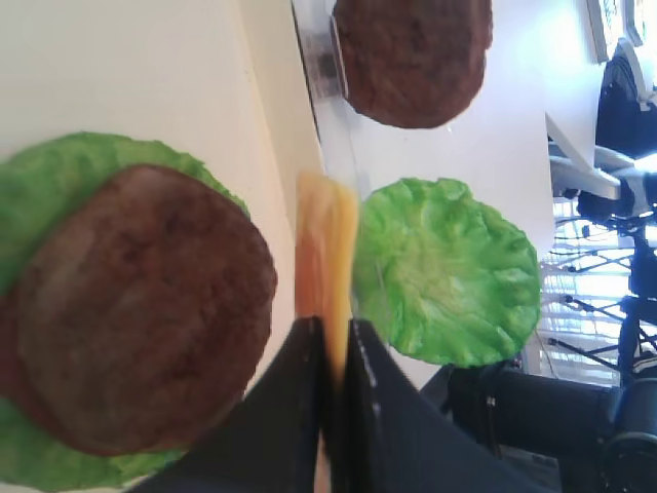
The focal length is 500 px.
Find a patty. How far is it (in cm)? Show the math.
Pixel: (140, 307)
Edge pixels: (36, 254), (247, 381)
Size in pixels = √((247 - 36)² + (381 - 254)²) = 246 px
Actual size ≈ 8.3 cm
Depth = focal length × actual size / size in pixels = 500 × 8.3 / 246 = 16.9 cm
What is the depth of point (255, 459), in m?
0.07
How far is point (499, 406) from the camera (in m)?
0.45
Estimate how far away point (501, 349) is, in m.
0.29
